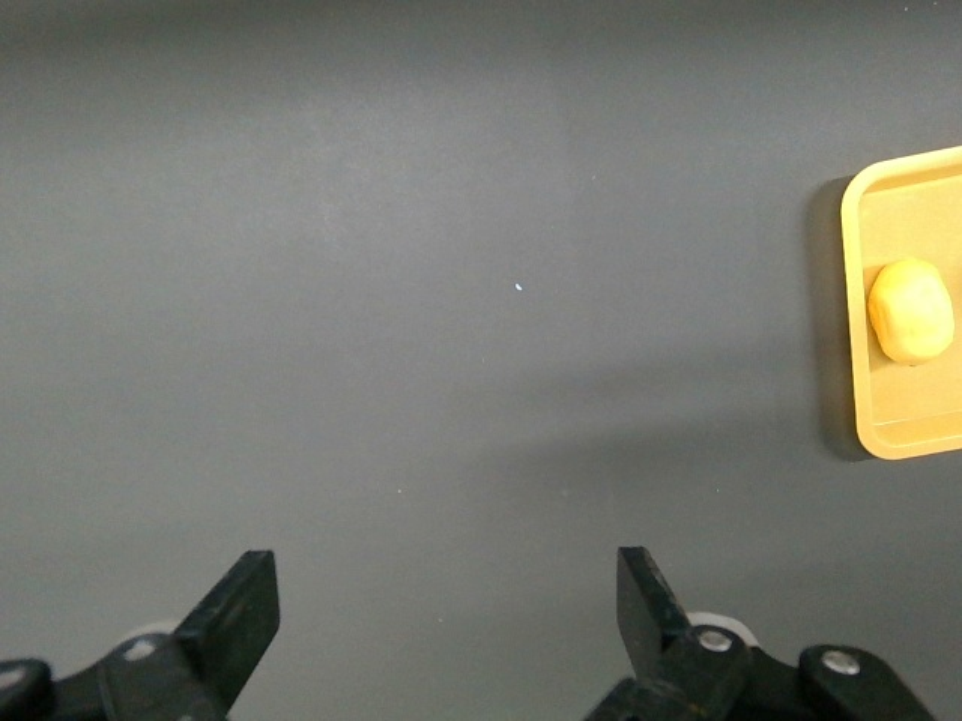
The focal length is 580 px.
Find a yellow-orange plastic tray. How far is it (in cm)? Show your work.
Position in the image: (899, 203)
Edges: (901, 158), (901, 457)
Size in pixels = 457 − 158 = 299 px
True size ≈ 26.3 cm
Distance = focal length × true size / size in pixels = 580 × 26.3 / 299 = 51.0 cm
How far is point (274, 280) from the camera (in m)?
0.525
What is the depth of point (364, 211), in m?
0.513
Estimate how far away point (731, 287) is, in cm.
52.4
